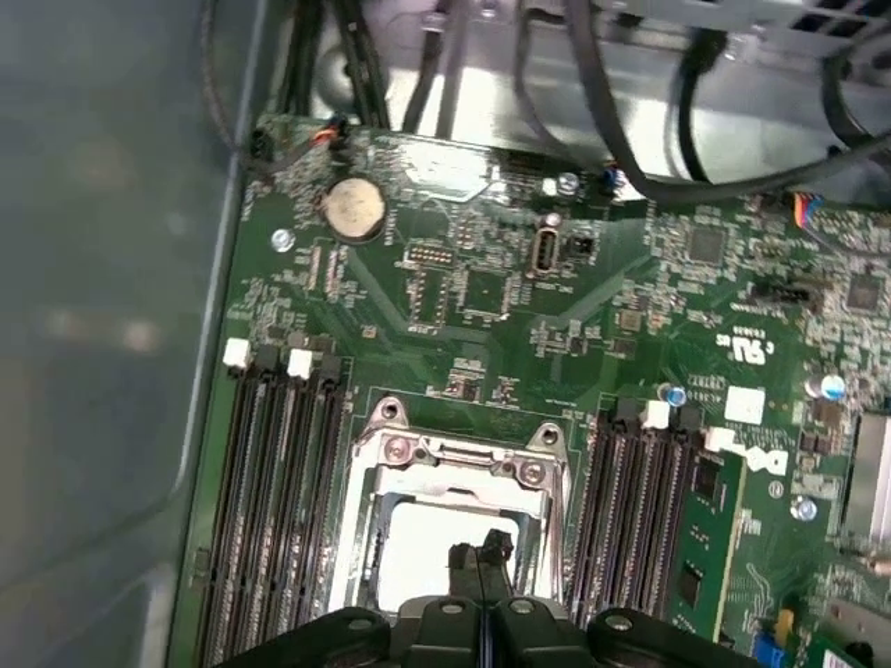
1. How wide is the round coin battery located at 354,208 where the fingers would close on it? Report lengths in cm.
2.0 centimeters
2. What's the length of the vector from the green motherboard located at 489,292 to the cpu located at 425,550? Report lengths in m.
0.090 meters
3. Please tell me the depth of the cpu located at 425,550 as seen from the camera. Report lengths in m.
0.184 meters
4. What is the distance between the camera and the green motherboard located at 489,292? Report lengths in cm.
19.3 centimeters
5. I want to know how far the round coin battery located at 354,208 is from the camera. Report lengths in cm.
18.7 centimeters
